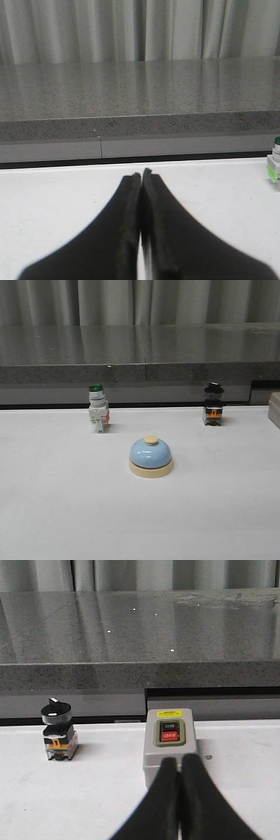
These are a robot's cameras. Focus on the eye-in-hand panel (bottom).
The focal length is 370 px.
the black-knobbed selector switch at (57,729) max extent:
7.7 cm.
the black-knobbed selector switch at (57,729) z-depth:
43.7 cm.
